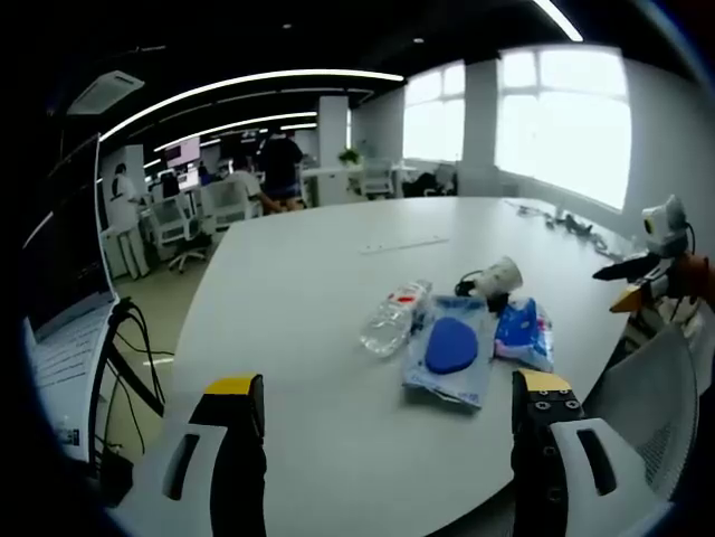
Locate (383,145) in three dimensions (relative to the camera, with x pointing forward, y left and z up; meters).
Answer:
(4.772, -0.065, 2.896)

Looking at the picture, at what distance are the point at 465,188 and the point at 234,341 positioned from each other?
1.640m

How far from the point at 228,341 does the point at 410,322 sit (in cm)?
30.7

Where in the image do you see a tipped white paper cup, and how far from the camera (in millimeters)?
(497, 276), 400 millimeters

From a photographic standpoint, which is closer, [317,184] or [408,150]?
[317,184]

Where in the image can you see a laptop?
[67,324]

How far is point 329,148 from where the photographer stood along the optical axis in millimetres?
5000

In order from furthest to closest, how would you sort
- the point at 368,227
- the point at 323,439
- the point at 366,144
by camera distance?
the point at 366,144
the point at 368,227
the point at 323,439

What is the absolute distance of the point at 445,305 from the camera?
1.329 feet

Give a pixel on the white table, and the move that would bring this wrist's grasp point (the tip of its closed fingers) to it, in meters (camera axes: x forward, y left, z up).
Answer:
(302, 302), offset (0.311, 0.148, -0.002)

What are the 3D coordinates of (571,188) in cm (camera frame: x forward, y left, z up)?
(170.3, -193.1, 87.6)

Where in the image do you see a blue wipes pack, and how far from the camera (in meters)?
[523,333], 0.329 meters

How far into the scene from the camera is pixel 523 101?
1805 mm

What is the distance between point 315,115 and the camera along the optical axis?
16.226 feet

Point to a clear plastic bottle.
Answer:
(394,317)

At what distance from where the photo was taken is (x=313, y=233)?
778 millimetres

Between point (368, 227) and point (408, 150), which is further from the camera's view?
point (408, 150)

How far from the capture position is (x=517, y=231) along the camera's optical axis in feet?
2.767

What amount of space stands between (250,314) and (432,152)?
3.945 metres

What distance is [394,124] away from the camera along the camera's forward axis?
4.225 m

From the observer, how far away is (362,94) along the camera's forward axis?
184.70 inches

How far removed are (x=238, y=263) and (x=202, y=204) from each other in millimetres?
2455
